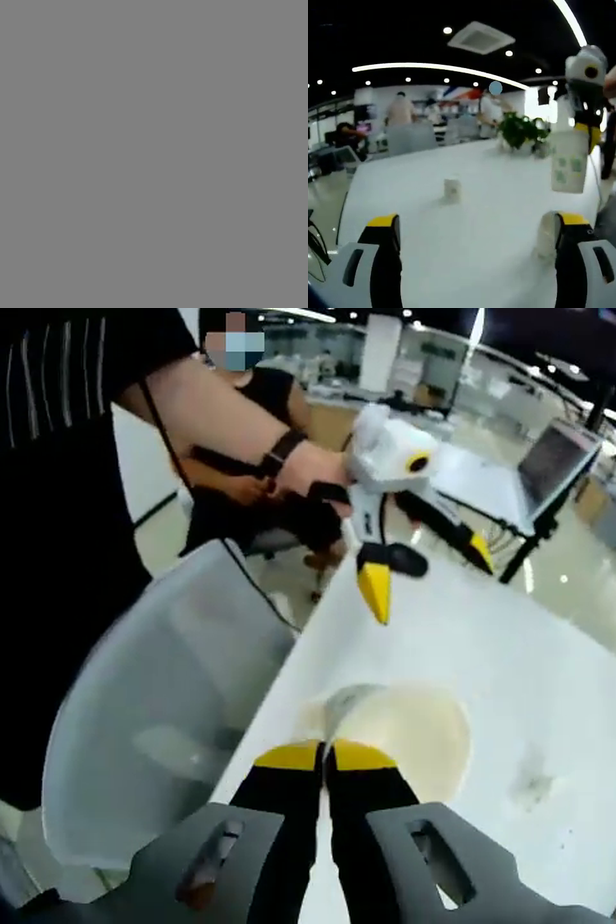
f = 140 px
What's the depth of the table seen at (466, 231) in this frame? A rough figure will do. -> 29 centimetres
what depth is the point at (520, 269) at
A rough figure will do. -> 17 centimetres
If I'm looking through this camera, how far away is the point at (587, 202)? A rough figure will do. -> 30 centimetres
Estimate how far the point at (520, 269) lies from the table seen at (466, 231) in the physical scene. A rough figure will do. -> 16 centimetres
